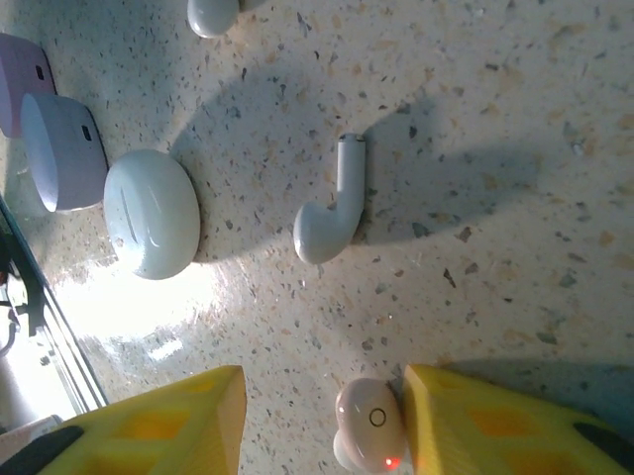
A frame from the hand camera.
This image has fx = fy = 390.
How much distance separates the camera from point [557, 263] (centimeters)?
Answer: ~6.8 cm.
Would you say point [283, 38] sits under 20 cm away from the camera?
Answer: Yes.
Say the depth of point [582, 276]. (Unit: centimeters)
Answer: ~6.6 cm.
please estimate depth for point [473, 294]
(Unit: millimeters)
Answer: ~80 mm.
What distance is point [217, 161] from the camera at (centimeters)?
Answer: ~13.1 cm.
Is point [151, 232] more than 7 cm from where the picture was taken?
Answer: Yes.
